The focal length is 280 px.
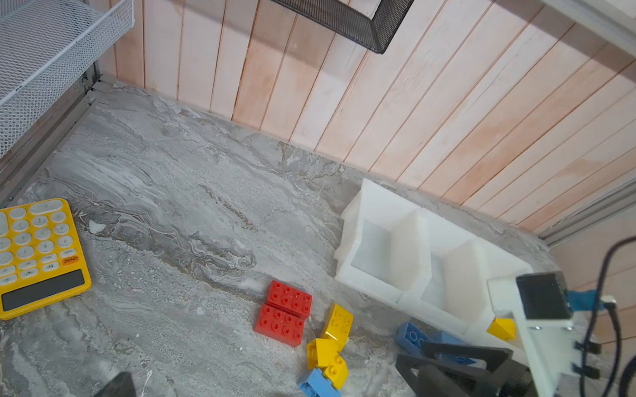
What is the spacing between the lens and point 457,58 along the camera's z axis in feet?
1.90

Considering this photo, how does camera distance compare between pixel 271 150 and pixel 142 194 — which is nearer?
pixel 142 194

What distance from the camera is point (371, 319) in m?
0.46

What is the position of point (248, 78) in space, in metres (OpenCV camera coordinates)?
(-0.144, -0.223, 0.576)

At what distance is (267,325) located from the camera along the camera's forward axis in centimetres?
35.9

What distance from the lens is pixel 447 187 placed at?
78.7cm

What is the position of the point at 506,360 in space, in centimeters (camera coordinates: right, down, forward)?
(16.5, 13.5, 27.0)

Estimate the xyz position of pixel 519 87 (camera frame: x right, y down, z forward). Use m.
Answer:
(0.372, -0.192, 0.622)

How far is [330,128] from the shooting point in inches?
25.95

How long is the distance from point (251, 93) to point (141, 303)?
43.4cm

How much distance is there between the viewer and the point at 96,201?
0.37 m

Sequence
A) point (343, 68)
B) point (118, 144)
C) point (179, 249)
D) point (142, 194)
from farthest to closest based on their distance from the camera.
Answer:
point (343, 68) > point (118, 144) > point (142, 194) > point (179, 249)

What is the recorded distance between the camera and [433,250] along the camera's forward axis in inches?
24.14

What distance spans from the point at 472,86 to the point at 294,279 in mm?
488

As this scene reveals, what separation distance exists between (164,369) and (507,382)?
1.082 feet

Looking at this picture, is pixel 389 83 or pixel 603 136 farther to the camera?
pixel 603 136

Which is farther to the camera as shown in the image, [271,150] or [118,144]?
[271,150]

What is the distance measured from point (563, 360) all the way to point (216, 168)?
0.48m

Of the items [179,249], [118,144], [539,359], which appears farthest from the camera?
[118,144]

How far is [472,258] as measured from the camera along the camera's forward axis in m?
0.55

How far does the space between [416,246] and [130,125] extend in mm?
532

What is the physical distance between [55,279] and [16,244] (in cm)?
6.5

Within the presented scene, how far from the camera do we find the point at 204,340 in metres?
0.33
